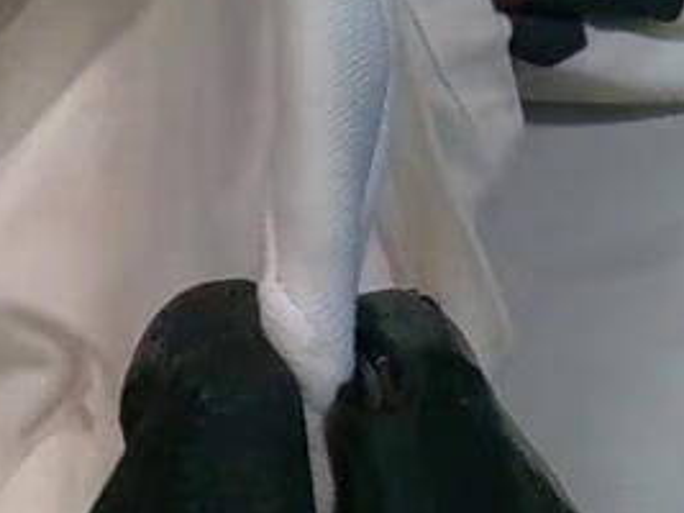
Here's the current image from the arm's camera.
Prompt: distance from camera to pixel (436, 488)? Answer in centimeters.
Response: The depth is 6.6 cm.

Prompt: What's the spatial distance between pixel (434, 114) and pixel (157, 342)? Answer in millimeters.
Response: Roughly 180 mm in a straight line.

